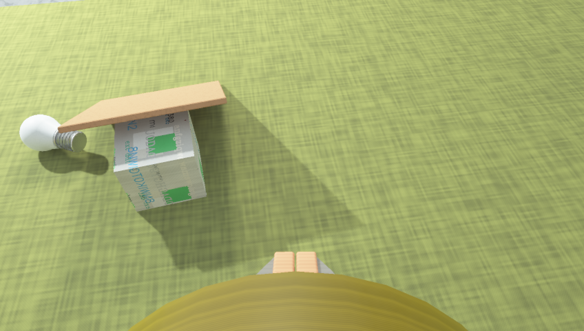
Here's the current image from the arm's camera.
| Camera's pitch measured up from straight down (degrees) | 39 deg |
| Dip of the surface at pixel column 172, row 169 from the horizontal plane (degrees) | 90 deg |
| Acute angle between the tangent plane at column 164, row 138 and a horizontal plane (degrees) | 0 deg |
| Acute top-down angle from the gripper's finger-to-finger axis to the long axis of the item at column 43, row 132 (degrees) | 17 deg |
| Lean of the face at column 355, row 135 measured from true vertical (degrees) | 90 deg |
